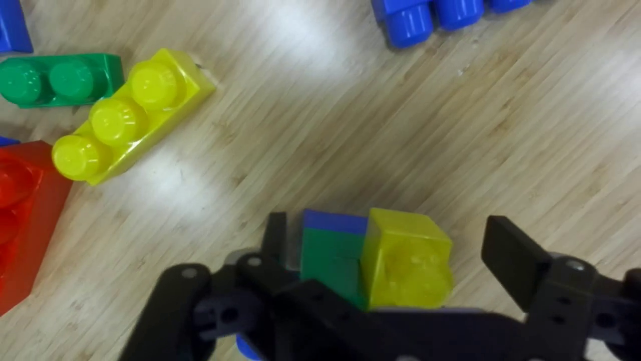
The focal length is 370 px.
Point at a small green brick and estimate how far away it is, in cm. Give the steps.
Position in the image: (60, 80)
Opposite edges: (60, 55), (62, 106)
Size in pixels = √((62 − 60)² + (106 − 55)²) = 51 px
Real size ≈ 3.1 cm
Depth = focal length × real size / size in pixels = 370 × 3.1 / 51 = 22.5 cm
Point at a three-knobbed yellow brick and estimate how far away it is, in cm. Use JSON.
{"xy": [135, 120], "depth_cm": 20.7}
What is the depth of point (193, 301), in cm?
9.6
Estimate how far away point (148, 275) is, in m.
0.29
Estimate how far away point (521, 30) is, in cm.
24.4
